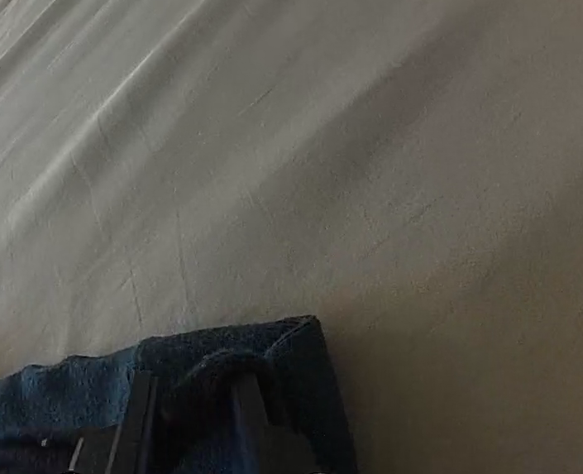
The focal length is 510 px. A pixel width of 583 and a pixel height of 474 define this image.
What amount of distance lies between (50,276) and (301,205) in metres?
0.154

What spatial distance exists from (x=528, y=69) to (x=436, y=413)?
0.121 m

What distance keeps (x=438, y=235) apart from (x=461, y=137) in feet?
0.119

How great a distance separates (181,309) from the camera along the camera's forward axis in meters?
0.205

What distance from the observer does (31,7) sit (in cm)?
45.4

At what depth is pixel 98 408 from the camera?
194 mm

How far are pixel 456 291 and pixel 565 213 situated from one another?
43 mm

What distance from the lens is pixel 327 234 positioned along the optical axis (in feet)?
0.607

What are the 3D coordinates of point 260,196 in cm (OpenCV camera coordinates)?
(-1.2, -1.6, 20.6)

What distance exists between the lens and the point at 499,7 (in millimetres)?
179

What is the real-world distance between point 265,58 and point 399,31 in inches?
2.62

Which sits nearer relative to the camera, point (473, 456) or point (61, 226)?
point (473, 456)

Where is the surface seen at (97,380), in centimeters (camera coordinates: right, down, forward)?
(-8.0, 6.0, 19.9)

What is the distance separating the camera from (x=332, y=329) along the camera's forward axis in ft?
0.557

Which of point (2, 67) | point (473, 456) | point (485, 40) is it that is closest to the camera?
point (473, 456)

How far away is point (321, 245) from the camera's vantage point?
0.606ft

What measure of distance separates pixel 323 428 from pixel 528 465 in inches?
2.42

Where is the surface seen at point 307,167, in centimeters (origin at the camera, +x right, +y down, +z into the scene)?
(0.6, -2.7, 20.0)

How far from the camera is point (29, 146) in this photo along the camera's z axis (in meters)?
0.329

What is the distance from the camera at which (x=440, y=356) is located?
0.148 meters

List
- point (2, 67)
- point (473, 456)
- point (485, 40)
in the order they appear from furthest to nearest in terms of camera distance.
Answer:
point (2, 67), point (485, 40), point (473, 456)

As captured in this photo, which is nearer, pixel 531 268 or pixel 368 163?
pixel 531 268

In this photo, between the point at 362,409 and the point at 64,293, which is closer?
the point at 362,409
